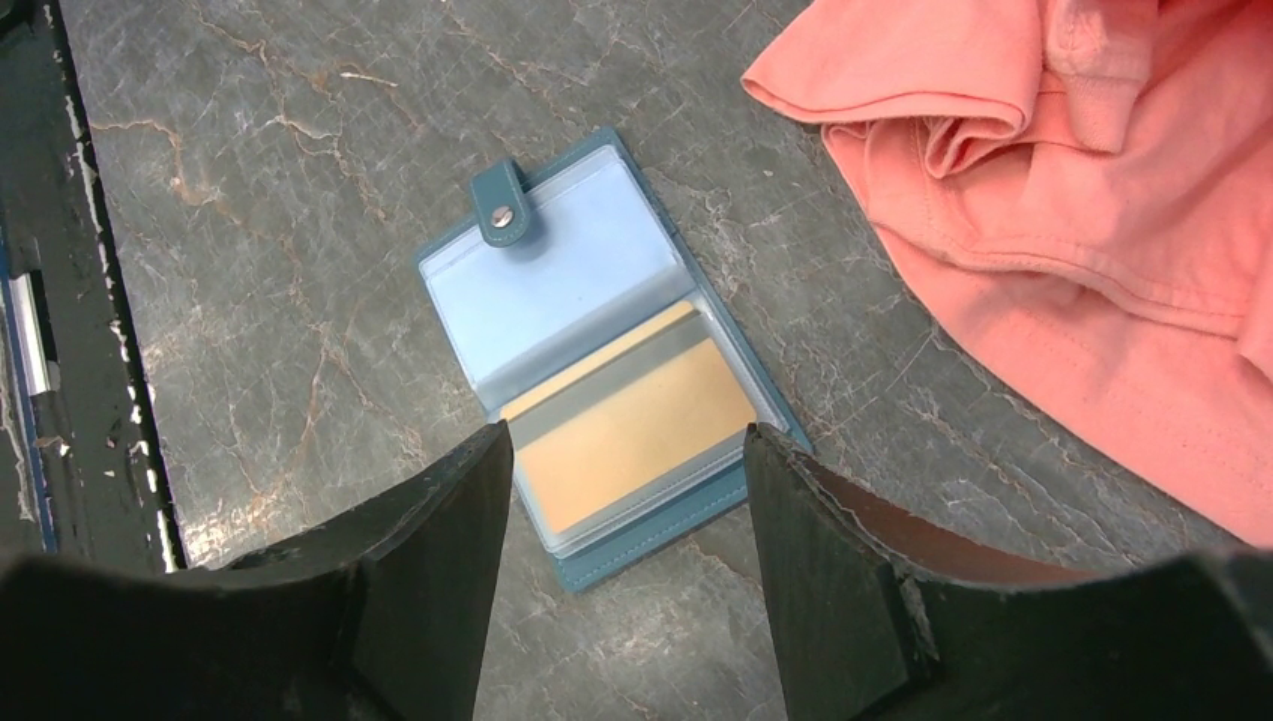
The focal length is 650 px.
Question: How long is the card holder, measured along its longest visible side? Tell me briefly.
Answer: My estimate is 16.2 cm.

Question: Need depth of the card holder from the camera. Tell me briefly.
Answer: 24.7 cm, roughly.

Question: What's the camera's distance to the salmon-pink cloth? Tell me briefly.
Answer: 20.1 cm.

Question: Looking at the card holder, how wide is it? Tell me briefly.
Answer: That'd be about 10.0 cm.

